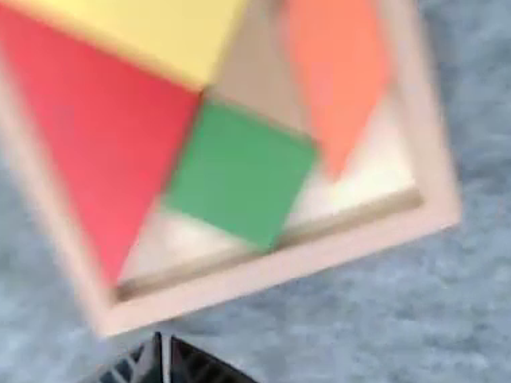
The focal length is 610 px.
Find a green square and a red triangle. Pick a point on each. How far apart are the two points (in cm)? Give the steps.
Green square: at (242, 173), depth: about 17.6 cm
Red triangle: at (112, 122), depth: about 16.9 cm
Gap in the image plane: about 3.8 cm
Depth gap = 17.6 - 16.9 = 0.7 cm
Straight-line distance = sqrt(gap in the image plane^2 + depth gap^2) = sqrt(3.8^2 + 0.7^2) = 3.9 cm
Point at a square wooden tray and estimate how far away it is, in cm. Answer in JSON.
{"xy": [188, 267], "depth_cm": 19.1}
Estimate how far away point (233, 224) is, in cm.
18.2
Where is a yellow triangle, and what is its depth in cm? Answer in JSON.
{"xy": [166, 11], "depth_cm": 15.7}
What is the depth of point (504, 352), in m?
0.21
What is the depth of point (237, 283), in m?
0.19
